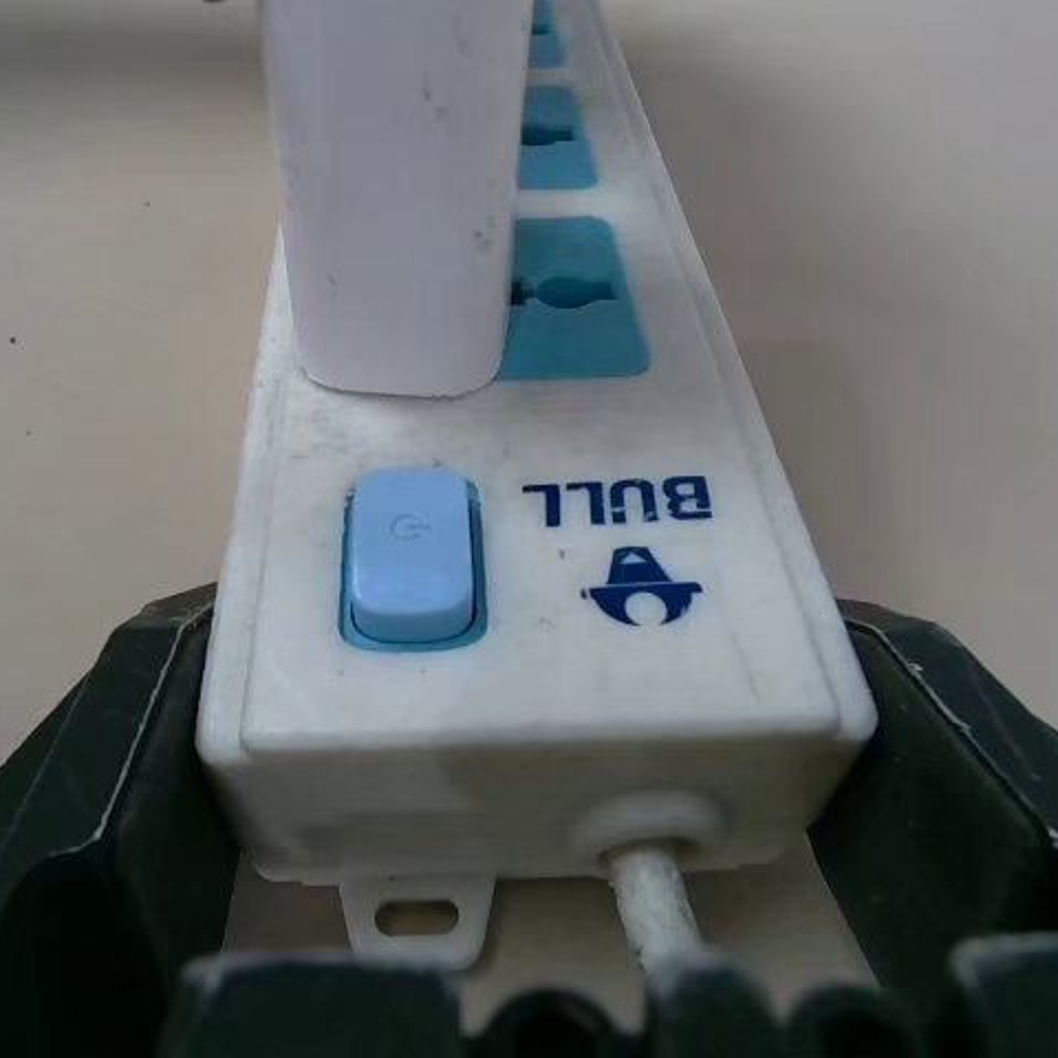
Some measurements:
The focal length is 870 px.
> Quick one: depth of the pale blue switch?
7.5 cm
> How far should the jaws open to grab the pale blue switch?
1.2 cm
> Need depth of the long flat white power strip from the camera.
7.8 cm
